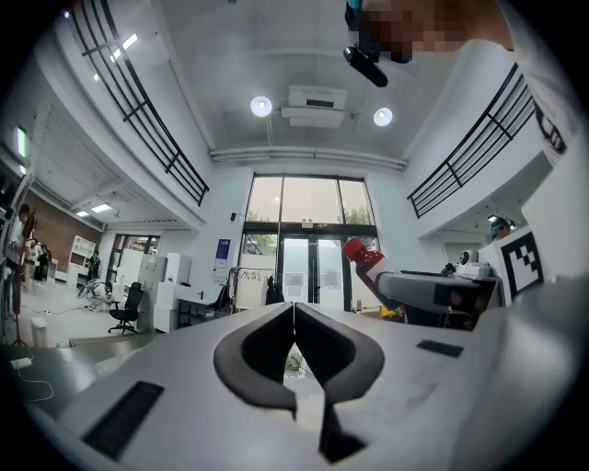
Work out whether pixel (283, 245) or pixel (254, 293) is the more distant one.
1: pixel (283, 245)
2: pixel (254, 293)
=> 1
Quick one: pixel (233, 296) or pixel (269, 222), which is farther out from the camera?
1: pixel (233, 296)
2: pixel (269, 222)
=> 2
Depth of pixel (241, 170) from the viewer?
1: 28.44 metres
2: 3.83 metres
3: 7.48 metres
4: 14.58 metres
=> 2
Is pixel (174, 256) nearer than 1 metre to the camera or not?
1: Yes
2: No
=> 2
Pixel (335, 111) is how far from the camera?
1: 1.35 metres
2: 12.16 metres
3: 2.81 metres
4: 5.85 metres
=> 3
